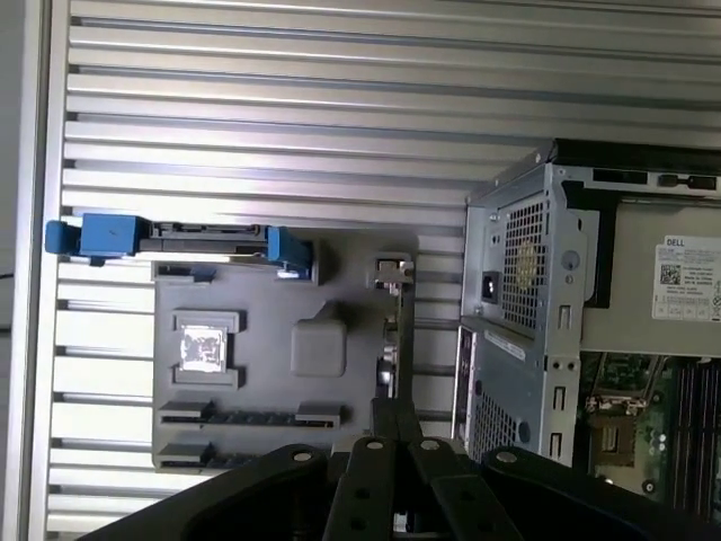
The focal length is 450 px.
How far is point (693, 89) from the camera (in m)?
0.371
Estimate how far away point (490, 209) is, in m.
0.348
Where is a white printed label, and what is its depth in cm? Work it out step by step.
Pixel: (687, 276)
Edge pixels: (686, 321), (690, 237)
Size in the image = sqrt((690 - 686)^2 + (321 - 237)^2) = 84 px
Actual size ≈ 4.2 cm
Distance from the camera = focal length * actual size / size in the image = 450 * 4.2 / 84 = 22.5 cm
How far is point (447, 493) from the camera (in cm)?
8.8
